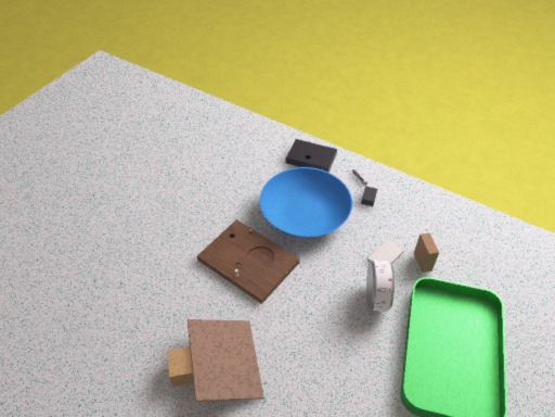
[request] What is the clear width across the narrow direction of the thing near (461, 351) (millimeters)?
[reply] 147
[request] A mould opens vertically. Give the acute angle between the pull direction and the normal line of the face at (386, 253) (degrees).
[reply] 0
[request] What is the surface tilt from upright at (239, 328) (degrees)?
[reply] 69
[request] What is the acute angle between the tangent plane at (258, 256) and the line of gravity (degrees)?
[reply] 90
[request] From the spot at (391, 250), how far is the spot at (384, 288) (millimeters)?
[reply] 149
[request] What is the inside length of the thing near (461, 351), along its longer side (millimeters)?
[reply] 234
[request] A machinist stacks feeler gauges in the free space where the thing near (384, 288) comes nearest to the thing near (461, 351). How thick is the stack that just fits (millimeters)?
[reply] 34
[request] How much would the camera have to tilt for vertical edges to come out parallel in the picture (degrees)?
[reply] 49
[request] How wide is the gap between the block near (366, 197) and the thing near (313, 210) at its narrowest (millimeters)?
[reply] 35
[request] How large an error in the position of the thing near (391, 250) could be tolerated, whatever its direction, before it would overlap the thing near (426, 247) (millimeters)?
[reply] 19
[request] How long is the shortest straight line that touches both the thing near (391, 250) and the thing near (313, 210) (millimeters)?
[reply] 76
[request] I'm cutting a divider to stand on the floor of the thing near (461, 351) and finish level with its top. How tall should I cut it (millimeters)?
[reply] 26
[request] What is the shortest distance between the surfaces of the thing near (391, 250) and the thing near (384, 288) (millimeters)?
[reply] 24
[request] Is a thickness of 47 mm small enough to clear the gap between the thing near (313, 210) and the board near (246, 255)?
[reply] Nope.
